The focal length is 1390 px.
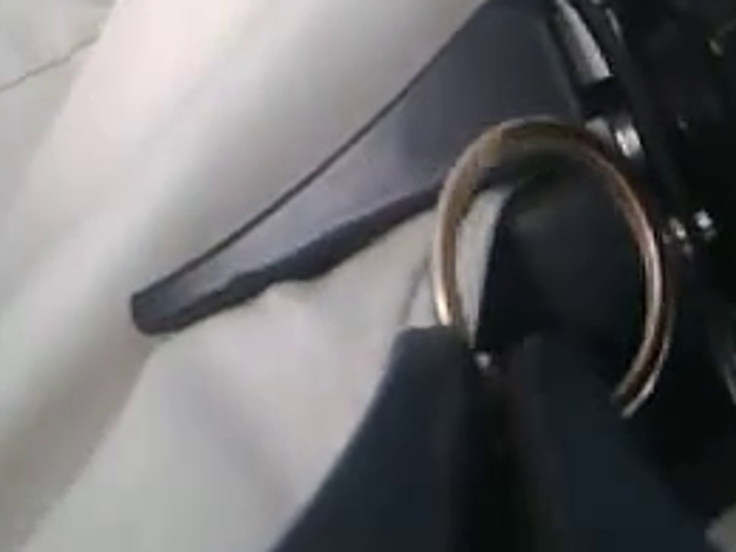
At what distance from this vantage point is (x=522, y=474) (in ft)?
0.316

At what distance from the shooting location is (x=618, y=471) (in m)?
0.093

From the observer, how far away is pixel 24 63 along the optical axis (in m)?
0.402

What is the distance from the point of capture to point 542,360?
0.109m

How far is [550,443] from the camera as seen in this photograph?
0.317 ft

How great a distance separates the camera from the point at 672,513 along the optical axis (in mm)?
89

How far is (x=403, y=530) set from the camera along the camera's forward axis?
0.087 meters

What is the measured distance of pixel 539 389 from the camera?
0.340 ft

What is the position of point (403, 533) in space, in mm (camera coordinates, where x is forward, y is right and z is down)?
(87, 2, 15)

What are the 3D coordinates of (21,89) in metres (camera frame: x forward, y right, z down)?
(0.396, -0.097, -0.053)

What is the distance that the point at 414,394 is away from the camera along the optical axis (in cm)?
10.4
